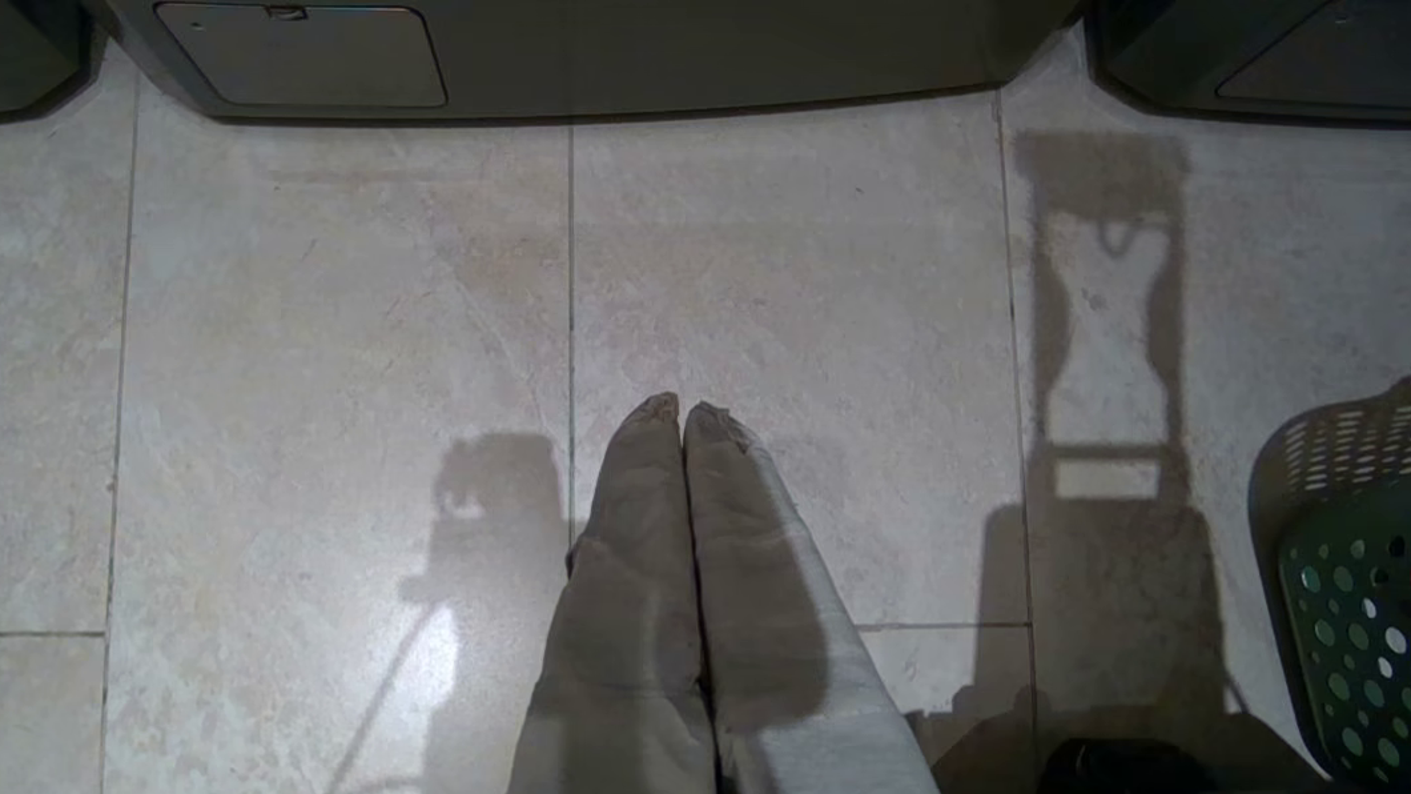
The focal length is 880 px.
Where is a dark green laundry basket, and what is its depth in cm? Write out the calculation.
Pixel: (1354, 464)
Opposite edges: (1350, 402), (1350, 781)
Apparent size = 781 - 402 = 379 px
Real size ≈ 27.5 cm
Distance from the camera = focal length · real size / apparent size = 880 · 27.5 / 379 = 63.9 cm
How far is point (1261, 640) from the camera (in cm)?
62.9
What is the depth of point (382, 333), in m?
0.651
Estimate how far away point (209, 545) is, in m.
0.635
